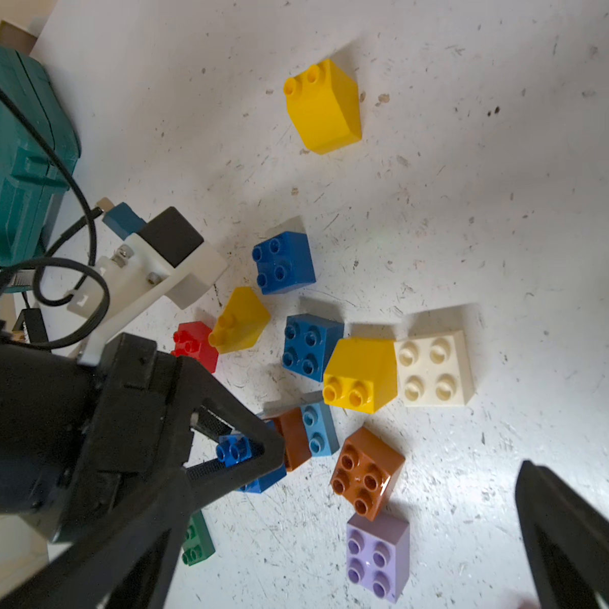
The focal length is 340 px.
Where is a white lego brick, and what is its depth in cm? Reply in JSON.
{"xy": [431, 358], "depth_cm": 16.4}
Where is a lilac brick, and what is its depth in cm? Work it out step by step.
Position in the image: (377, 548)
Opposite edges: (346, 558), (409, 558)
Size in pixels = 409 − 346 = 63 px
True size ≈ 3.6 cm
Distance = focal length × true size ÷ size in pixels = 340 × 3.6 ÷ 63 = 19.4 cm
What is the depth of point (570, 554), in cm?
6.8
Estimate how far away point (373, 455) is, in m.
0.191
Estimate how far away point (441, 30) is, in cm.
17.8
